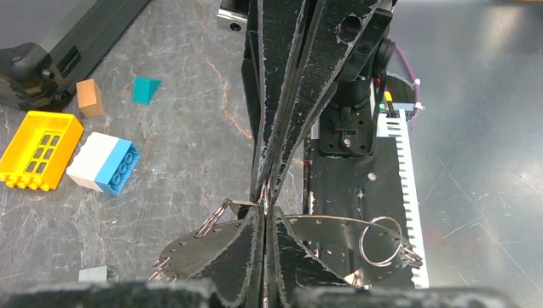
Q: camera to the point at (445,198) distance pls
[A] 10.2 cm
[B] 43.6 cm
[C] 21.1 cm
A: [B] 43.6 cm
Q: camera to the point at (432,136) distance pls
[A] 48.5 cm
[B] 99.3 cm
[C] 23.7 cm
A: [A] 48.5 cm
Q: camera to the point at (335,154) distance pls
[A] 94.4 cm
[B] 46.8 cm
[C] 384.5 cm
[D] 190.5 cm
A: [B] 46.8 cm
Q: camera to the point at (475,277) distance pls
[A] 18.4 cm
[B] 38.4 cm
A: [B] 38.4 cm
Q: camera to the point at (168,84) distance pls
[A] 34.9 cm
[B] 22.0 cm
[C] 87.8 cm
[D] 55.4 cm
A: [D] 55.4 cm
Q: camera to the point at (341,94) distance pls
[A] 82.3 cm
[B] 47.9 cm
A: [B] 47.9 cm
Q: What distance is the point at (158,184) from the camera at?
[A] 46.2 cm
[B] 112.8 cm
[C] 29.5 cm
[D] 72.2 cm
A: [A] 46.2 cm
